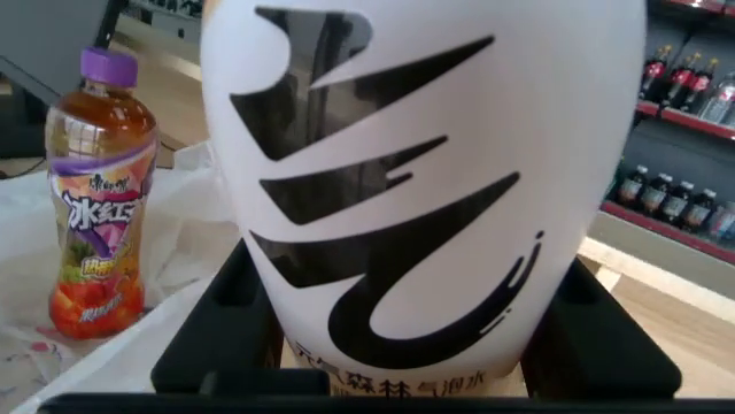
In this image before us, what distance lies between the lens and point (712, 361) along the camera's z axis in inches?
15.43

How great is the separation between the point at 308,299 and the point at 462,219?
0.104ft

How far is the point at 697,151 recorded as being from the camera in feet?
5.420

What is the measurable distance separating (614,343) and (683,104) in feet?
6.406

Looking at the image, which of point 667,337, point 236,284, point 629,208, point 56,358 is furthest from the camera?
point 629,208

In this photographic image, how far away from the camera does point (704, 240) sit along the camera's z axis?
4.979ft

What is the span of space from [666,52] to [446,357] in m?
2.143

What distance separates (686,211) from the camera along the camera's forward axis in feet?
5.182

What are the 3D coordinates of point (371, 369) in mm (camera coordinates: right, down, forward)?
(1, 32, 74)

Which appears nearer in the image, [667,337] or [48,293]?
[48,293]

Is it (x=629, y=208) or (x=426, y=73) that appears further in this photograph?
(x=629, y=208)

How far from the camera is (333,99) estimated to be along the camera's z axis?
49 mm

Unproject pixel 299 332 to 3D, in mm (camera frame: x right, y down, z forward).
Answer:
(-14, 26, 77)

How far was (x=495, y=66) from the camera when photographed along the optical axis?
0.151 feet

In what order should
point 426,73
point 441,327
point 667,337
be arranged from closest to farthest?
point 426,73 → point 441,327 → point 667,337

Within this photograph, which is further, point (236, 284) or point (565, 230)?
point (236, 284)

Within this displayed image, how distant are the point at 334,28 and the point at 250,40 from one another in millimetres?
12

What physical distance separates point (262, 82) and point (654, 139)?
214.9cm

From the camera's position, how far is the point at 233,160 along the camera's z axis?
0.198ft

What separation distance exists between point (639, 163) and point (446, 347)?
2141mm

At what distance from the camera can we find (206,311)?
7.7cm

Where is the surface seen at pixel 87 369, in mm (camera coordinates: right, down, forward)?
(-145, 84, 194)

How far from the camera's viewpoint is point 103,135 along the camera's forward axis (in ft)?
0.748
